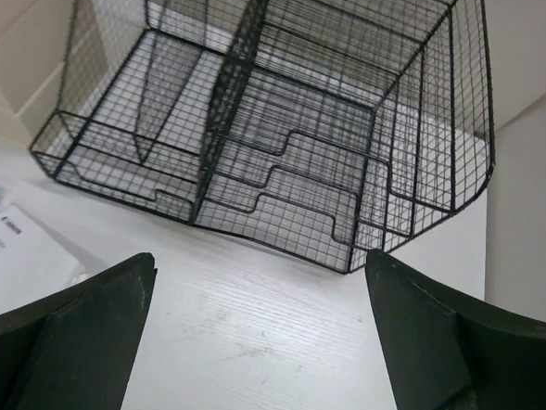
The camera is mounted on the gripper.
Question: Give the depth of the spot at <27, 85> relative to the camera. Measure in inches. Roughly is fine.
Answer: Maybe 15 inches.

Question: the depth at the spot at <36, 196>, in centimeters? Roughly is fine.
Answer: 44 centimeters, roughly.

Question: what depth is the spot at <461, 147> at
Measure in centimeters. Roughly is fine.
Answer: 65 centimeters from the camera.

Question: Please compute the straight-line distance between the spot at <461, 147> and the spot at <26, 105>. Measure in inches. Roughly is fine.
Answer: About 26 inches.

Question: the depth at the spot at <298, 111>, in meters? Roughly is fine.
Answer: Looks like 0.58 meters.

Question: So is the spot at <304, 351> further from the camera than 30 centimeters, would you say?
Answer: Yes.

